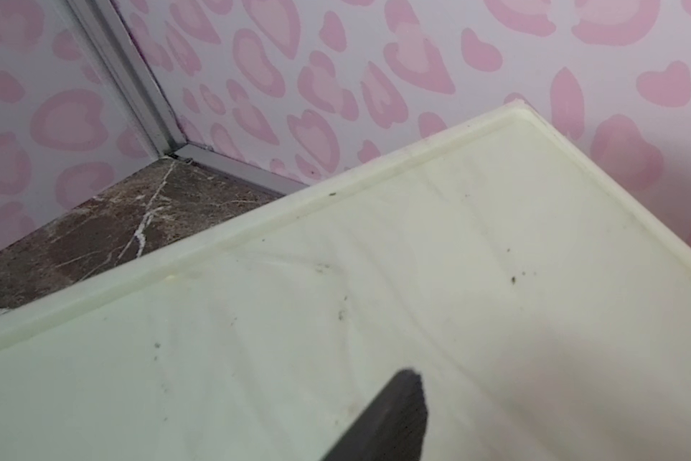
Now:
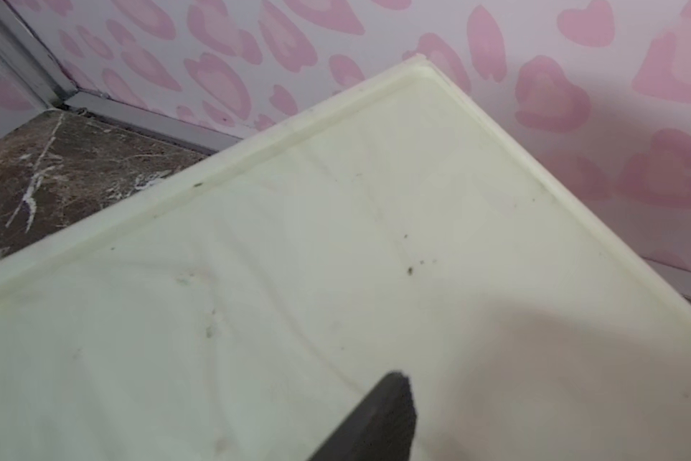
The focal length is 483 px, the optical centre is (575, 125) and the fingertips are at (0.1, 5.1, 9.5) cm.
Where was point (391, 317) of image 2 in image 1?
[496, 317]
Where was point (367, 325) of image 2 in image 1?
[475, 322]
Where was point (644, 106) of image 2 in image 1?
out of view
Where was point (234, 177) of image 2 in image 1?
[361, 191]
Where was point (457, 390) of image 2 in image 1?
[555, 384]
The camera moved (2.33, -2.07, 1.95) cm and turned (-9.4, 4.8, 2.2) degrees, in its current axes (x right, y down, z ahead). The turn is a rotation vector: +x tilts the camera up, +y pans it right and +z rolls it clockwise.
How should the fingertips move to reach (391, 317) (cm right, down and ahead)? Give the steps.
Same point in image 1: (496, 317)
Lens distortion: small
With the camera's turn undone = (496, 317) rotated by (9.4, -4.8, -2.2) degrees = (465, 236)
Disparity in y = 236 - 317 = -81 px
Pixels from centre = 236 - 125 = 111 px
Depth = (focal length * move down - pixels from centre * move ahead) / disparity = (483 * (-2.07) - 111 * 1.95) / (-81) = (-999.81 - 216.45) / (-81) = -1216.26 / (-81) = 15.0 cm
Right of the camera ≈ -5.8 cm
Down from the camera ≈ 5.6 cm
Offset = (right, down, depth) - fingertips = (-5.8, 5.6, 15.0) - (0.1, 5.1, 9.5) = (-5.9, 0.5, 5.5) cm
Would the fingertips close on that exact spot? no
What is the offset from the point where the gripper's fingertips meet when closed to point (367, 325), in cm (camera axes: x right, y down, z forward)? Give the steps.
Same point in image 1: (475, 322)
Lens distortion: small
With the camera's turn undone = (475, 322) rotated by (9.4, -4.8, -2.2) degrees = (444, 242)
Disparity in y = 242 - 325 = -83 px
Pixels from centre = 242 - 125 = 117 px
Depth = (focal length * move down - pixels from centre * move ahead) / disparity = (483 * (-2.07) - 117 * 1.95) / (-83) = (-999.81 - 228.15) / (-83) = -1227.96 / (-83) = 14.8 cm
Right of the camera ≈ -6.4 cm
Down from the camera ≈ 5.7 cm
Offset = (right, down, depth) - fingertips = (-6.4, 5.7, 14.8) - (0.1, 5.1, 9.5) = (-6.5, 0.6, 5.3) cm
Would the fingertips close on that exact spot? no
